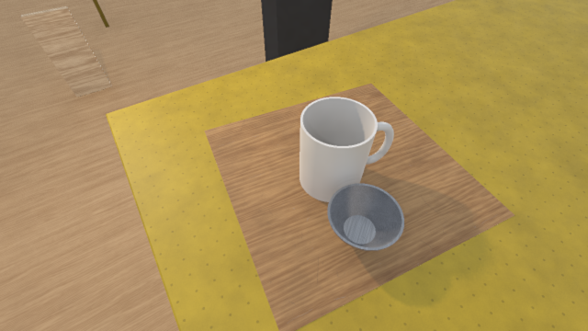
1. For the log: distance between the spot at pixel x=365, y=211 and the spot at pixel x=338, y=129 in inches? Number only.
4.3
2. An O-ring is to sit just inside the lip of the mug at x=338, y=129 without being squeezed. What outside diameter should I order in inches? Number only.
3.1
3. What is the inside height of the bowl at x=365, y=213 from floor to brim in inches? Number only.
1.3
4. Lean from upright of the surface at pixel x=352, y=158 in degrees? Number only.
1
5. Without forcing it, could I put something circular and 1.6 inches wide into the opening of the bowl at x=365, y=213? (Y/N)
Y
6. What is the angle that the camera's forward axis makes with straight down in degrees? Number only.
40
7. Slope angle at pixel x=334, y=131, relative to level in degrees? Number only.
90
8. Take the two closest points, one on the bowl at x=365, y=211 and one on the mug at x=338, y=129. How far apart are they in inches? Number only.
0.2
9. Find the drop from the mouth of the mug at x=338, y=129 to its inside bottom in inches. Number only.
3.8
